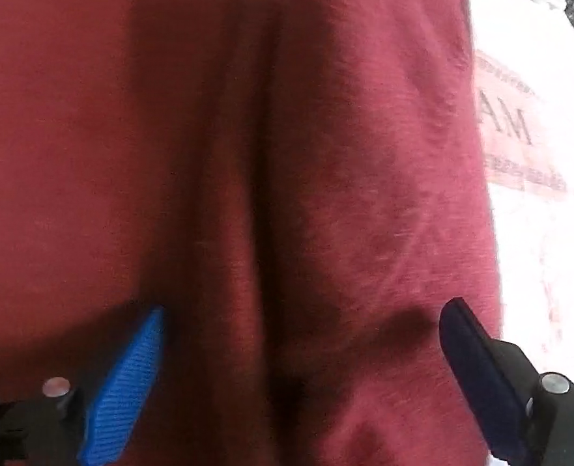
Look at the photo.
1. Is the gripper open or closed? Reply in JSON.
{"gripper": "open"}
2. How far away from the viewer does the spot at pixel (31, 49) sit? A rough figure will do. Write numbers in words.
five inches
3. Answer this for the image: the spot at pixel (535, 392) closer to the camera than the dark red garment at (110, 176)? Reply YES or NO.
YES
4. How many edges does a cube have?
12 edges
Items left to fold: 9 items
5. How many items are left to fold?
9 items
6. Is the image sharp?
No, it's rather blurry
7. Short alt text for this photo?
Gripper over folded fabric
